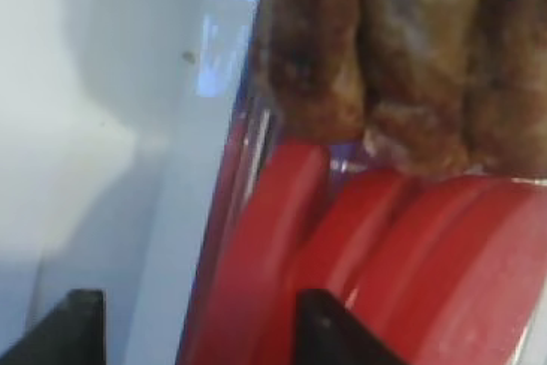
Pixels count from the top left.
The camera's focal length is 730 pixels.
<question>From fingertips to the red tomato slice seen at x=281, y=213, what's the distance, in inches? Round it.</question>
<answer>Around 1 in</answer>
